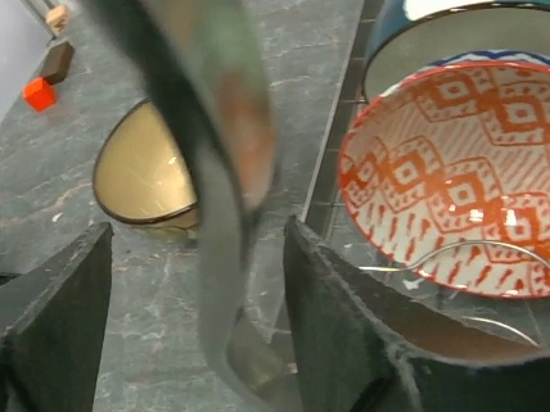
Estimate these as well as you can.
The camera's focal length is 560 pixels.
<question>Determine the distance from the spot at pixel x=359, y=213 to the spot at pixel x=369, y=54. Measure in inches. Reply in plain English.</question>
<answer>Just about 2.9 in.</answer>
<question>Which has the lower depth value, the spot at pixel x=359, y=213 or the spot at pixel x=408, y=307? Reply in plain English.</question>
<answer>It looks like the spot at pixel x=408, y=307 is nearer.</answer>
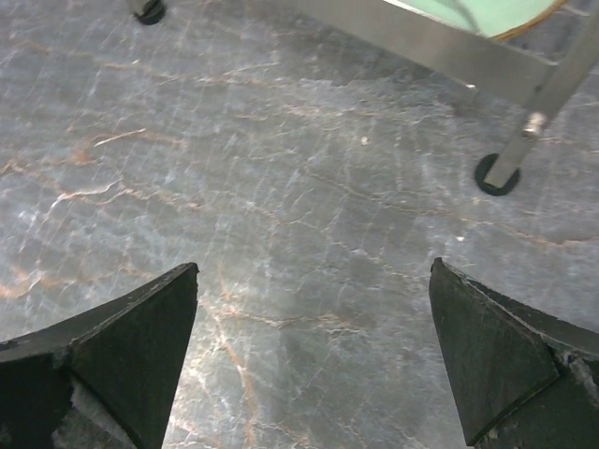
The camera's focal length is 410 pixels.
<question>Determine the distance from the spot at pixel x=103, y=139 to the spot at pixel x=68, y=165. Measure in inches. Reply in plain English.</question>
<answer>Just about 1.0 in.</answer>
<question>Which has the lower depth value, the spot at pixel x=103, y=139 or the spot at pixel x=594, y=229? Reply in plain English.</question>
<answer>It looks like the spot at pixel x=594, y=229 is nearer.</answer>
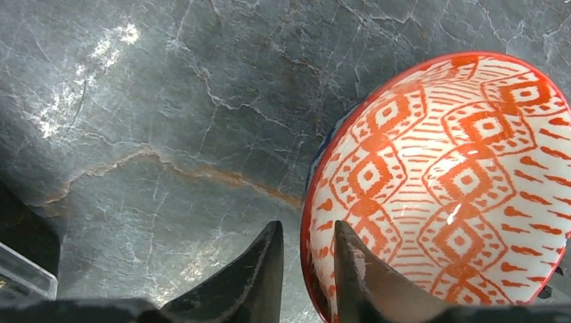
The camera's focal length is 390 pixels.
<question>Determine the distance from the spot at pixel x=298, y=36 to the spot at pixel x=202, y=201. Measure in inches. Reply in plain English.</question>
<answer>Just about 3.1 in.</answer>
